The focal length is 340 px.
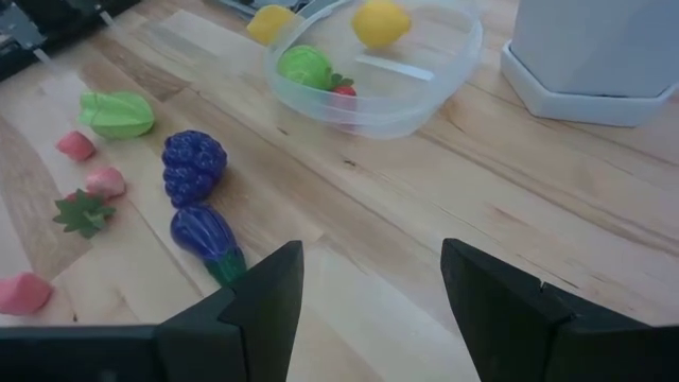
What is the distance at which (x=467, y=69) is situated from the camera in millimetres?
262

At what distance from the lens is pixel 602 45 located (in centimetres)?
20.9

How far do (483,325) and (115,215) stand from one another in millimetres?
318

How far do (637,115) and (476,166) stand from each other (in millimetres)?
113

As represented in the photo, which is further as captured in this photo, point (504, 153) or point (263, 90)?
point (263, 90)

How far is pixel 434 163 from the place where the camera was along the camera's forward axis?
10.49 inches

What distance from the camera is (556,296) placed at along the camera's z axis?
0.219ft

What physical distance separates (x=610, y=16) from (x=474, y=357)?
21.6 centimetres

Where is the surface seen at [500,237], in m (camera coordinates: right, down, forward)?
(0.104, 0.029, 0.224)

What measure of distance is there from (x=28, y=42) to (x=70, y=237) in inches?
15.24

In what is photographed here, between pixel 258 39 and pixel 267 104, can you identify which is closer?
pixel 267 104

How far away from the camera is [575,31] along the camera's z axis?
215 millimetres

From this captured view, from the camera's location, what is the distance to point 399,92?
1.033ft

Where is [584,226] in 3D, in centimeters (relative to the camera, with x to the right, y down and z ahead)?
(15.5, 2.1, 21.7)

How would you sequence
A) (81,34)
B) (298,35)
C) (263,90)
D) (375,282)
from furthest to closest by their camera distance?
(81,34) → (263,90) → (298,35) → (375,282)

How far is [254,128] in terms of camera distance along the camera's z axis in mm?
330

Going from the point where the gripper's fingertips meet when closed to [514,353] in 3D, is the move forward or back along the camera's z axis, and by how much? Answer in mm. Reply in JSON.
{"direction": "back", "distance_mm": 40}

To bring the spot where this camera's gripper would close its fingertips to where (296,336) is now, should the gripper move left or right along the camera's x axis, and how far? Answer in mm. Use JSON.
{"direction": "left", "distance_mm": 38}

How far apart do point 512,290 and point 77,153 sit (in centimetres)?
40.9

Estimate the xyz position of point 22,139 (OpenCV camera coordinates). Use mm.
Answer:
(-368, -62, 396)

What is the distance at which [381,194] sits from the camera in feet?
0.853

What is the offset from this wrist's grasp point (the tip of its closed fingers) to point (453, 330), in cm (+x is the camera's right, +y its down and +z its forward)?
(5.4, 6.1, 8.9)

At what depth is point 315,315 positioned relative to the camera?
0.218 metres

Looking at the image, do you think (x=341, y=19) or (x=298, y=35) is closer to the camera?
(x=298, y=35)

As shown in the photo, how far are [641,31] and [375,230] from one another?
19.6 centimetres

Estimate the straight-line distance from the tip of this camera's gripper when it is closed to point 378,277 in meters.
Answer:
0.122

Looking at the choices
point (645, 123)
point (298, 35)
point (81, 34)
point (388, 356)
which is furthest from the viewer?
point (81, 34)
